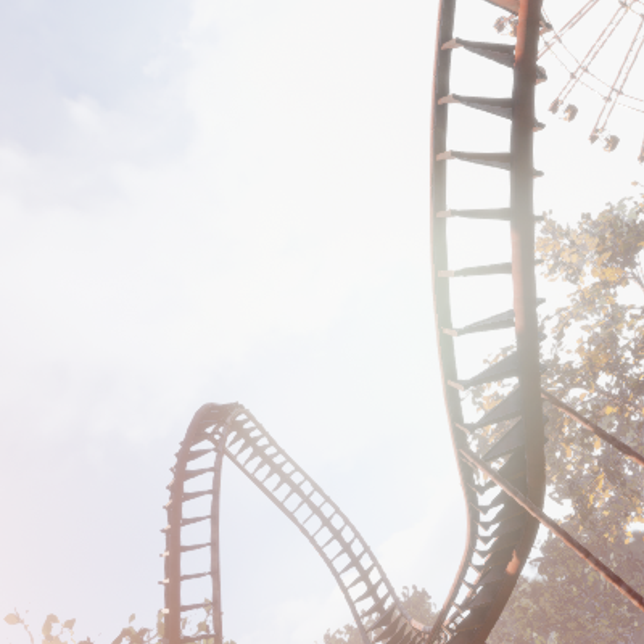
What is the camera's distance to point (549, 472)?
75.5 m

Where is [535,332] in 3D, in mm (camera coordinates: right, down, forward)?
(3557, 144, 8364)

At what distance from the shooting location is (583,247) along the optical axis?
58215 millimetres

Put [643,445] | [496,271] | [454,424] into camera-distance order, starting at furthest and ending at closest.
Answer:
[643,445] → [454,424] → [496,271]

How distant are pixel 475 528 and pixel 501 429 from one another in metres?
37.9

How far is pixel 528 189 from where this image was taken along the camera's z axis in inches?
313

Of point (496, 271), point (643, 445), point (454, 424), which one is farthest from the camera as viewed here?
point (643, 445)

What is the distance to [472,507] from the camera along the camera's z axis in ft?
37.0

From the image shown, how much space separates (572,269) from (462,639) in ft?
179

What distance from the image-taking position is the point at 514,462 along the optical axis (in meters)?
10.4

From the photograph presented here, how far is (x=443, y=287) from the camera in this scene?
8499 millimetres

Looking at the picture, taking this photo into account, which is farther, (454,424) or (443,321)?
(454,424)

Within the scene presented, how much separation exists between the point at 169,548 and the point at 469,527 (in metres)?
11.3

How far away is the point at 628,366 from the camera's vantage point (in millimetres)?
49794

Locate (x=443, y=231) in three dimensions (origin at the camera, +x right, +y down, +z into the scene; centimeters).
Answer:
(206, -155, 840)

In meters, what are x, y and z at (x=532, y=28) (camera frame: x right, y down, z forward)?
(3.43, -4.78, 7.82)

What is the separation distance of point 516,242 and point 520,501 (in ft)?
14.5

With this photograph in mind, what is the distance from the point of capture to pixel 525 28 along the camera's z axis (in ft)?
25.7

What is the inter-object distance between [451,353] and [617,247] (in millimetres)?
60014

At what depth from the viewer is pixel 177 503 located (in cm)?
1950

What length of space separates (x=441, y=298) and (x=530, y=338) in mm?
1593

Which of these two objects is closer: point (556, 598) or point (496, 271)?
point (496, 271)
